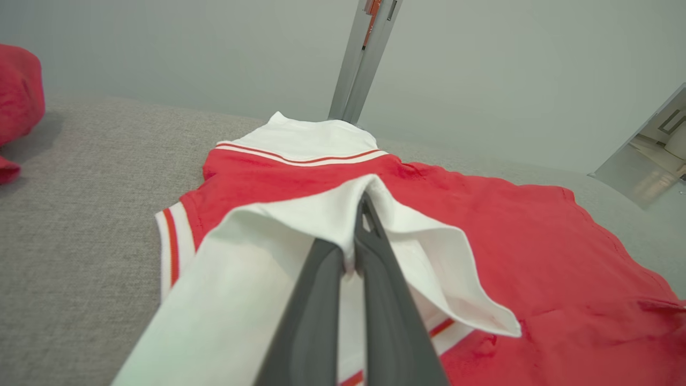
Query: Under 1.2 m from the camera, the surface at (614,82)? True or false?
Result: true
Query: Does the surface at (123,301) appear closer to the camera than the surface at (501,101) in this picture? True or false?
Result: true
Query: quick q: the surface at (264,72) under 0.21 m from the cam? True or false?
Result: false
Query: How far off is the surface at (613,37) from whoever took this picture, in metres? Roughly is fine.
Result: about 0.60 m
